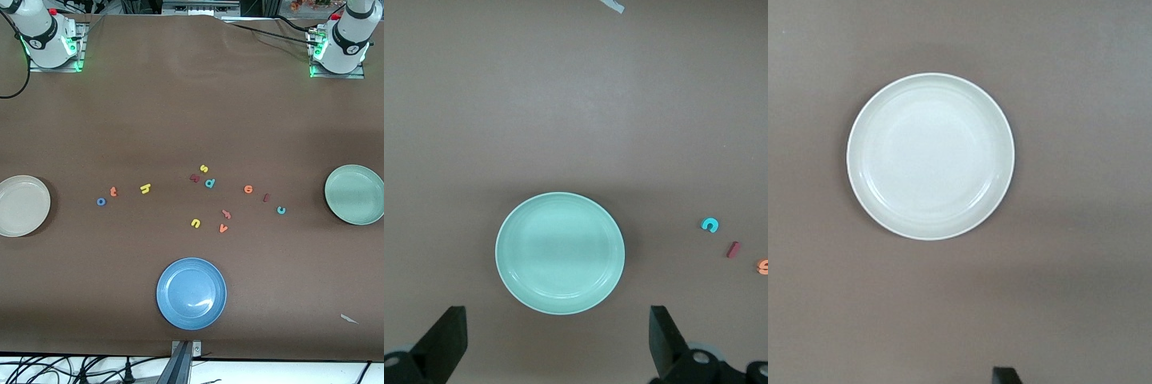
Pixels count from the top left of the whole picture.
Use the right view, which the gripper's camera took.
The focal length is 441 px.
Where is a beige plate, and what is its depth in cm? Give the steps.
Location: (932, 158)
Edge pixels: (846, 156), (1014, 156)
Size in pixels = 1014 - 846 = 168 px
Actual size: about 20.1 cm
Depth = focal length * actual size / size in pixels = 441 * 20.1 / 168 = 52.8 cm
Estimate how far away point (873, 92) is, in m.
0.530
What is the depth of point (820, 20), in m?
0.511
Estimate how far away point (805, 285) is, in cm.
59.1
